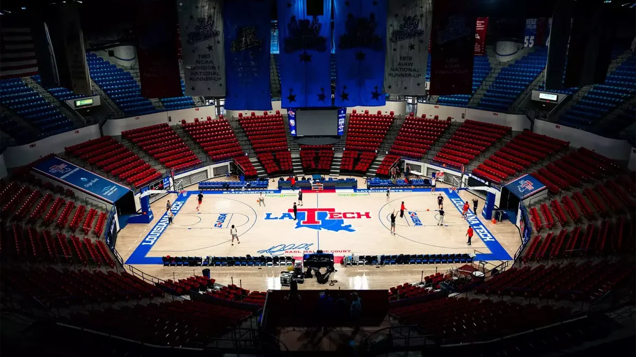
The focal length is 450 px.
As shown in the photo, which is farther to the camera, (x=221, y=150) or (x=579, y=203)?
(x=221, y=150)

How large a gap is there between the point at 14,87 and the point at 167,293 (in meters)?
19.0

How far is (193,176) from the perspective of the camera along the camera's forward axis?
99.5ft

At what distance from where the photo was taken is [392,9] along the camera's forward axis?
48.8 ft

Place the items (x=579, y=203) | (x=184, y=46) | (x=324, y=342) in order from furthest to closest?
(x=579, y=203) > (x=184, y=46) > (x=324, y=342)

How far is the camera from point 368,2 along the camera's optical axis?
48.5 ft

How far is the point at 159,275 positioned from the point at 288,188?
12252 mm

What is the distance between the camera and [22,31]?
19.4 metres

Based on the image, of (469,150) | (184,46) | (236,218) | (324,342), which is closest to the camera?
(324,342)

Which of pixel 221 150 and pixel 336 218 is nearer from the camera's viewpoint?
pixel 336 218

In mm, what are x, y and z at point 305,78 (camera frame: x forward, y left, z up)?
(15531, 434, 3494)

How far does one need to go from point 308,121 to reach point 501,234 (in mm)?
12356

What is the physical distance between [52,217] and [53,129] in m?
8.19

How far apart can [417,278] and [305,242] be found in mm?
5788

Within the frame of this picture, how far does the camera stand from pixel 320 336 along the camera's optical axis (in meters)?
10.1

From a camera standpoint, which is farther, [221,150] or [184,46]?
[221,150]

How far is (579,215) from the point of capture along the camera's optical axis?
19547 mm

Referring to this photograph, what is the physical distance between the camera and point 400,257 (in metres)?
19.3

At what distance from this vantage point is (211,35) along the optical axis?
48.9ft

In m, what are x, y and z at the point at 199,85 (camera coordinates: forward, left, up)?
(15.28, 4.06, 3.20)

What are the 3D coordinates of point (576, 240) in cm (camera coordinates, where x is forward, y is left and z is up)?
(1745, -1015, -245)

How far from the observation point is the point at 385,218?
24344 mm

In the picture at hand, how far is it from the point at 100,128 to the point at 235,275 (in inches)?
642
